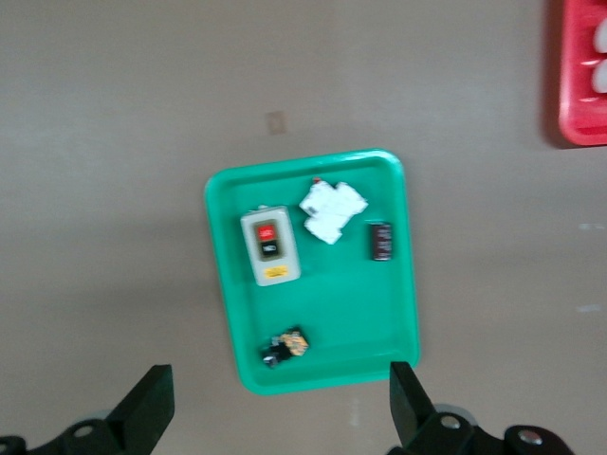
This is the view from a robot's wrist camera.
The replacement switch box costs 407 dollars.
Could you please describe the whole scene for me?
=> A green tray holding a few small items, including a pale switch box with red and black buttons and a white object, rests on a greyish-brown surface. Part of a red tray with white round items shows in the top right corner. Two dark gripper fingers reach in from the bottom edge.
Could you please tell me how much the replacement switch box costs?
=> The replacement switch box costs 407 dollars.
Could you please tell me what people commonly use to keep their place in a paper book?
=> A bookmark.
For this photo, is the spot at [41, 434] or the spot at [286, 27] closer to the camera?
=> the spot at [286, 27]
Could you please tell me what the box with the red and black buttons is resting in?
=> The box with the red and black buttons is in the green tray.
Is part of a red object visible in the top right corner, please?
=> Yes, it is.
